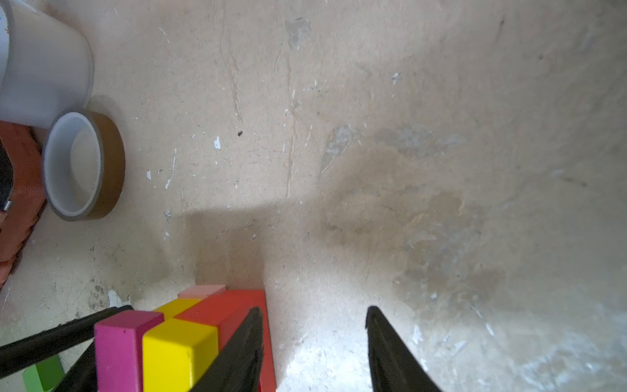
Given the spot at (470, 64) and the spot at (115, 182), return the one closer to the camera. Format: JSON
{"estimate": "spot at (470, 64)"}
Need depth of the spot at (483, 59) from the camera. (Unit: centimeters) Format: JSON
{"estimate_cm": 10.5}
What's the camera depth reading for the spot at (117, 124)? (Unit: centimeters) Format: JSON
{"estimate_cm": 19.2}
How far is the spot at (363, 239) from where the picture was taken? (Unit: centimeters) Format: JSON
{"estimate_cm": 12.2}
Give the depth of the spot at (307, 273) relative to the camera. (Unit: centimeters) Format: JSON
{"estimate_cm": 13.3}
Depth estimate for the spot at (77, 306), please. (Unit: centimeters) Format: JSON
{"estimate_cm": 21.1}
